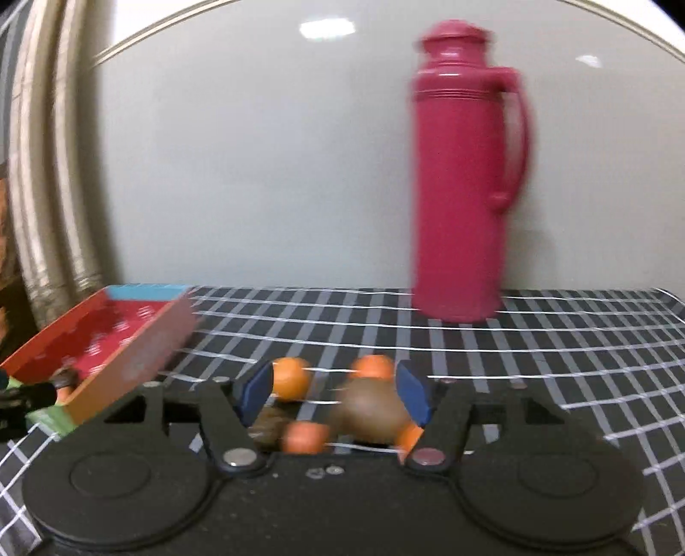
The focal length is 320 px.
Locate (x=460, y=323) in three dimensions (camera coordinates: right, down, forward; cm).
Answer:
(15.6, 4.3, 37.4)

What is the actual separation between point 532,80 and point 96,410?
0.673 metres

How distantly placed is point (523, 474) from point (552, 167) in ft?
1.654

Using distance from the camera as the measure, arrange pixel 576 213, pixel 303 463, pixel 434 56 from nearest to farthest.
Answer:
1. pixel 303 463
2. pixel 434 56
3. pixel 576 213

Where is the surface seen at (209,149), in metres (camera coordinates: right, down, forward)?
(-0.216, -0.241, 0.482)

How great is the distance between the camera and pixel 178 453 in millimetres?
53

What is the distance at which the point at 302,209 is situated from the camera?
49.1 cm

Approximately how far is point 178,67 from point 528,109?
0.568 meters

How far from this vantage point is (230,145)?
47.3 cm

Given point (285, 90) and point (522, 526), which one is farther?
point (285, 90)

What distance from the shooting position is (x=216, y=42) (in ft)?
1.318

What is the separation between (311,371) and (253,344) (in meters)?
0.089

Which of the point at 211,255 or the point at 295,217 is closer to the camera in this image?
the point at 295,217

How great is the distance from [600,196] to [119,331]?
0.786 m

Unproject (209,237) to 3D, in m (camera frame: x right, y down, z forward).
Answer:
(-0.228, -0.095, 0.543)

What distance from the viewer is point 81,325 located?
13.63 inches

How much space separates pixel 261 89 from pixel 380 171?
0.235m

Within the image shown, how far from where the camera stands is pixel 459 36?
25.5 centimetres

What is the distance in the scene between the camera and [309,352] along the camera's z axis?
34.4cm

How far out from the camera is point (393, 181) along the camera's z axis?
0.447 meters

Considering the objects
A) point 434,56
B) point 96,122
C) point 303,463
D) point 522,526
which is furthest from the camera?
point 96,122

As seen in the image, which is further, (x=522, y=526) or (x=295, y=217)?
(x=295, y=217)

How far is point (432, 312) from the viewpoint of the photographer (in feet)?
1.275
